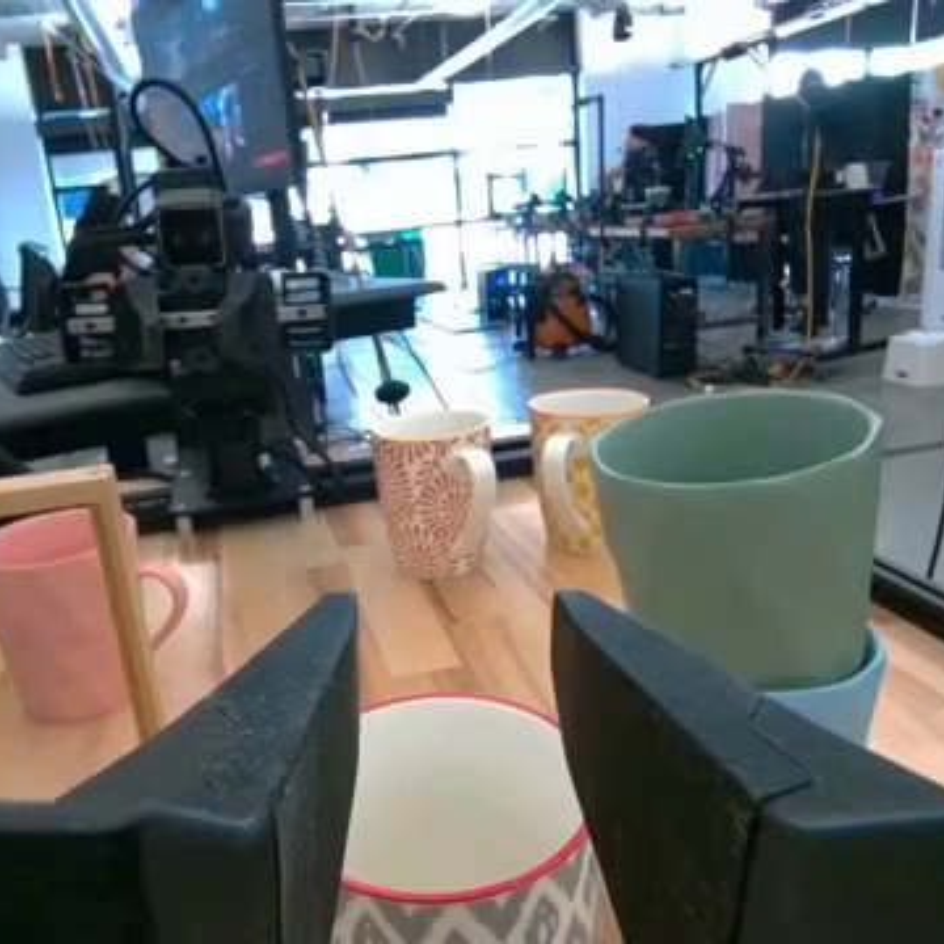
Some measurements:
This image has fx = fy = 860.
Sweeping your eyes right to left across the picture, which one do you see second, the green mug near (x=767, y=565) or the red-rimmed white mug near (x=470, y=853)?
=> the red-rimmed white mug
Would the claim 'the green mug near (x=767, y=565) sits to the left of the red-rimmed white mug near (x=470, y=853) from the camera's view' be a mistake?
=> yes
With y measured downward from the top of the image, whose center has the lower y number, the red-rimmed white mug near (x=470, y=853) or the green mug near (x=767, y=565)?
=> the green mug
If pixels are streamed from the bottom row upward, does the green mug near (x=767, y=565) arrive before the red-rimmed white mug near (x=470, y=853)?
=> no
